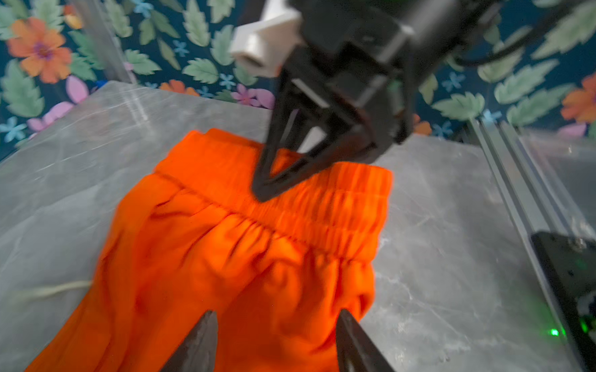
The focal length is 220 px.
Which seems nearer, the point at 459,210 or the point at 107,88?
the point at 459,210

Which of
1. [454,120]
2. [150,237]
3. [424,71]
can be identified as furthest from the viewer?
[454,120]

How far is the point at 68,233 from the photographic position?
235mm

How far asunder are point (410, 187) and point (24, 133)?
618 mm

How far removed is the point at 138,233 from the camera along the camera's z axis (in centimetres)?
15.6

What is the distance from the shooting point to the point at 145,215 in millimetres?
158

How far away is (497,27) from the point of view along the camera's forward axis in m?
0.353

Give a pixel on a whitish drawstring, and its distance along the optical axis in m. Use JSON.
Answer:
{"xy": [49, 291], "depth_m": 0.198}

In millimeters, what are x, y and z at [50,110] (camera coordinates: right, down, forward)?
(-445, -128, 365)

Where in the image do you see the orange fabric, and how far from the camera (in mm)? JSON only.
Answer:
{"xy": [247, 255], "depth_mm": 142}

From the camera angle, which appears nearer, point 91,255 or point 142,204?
point 142,204

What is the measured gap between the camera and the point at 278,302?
0.129 metres

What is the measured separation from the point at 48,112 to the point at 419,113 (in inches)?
26.71

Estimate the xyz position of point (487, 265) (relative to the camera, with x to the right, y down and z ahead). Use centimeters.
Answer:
(21.2, 8.4, 27.1)

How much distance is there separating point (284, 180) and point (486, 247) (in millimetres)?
282

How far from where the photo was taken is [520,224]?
0.309 meters

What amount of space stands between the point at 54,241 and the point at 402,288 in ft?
1.277

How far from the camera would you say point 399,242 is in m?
0.276

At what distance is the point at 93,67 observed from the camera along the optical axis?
1.406ft
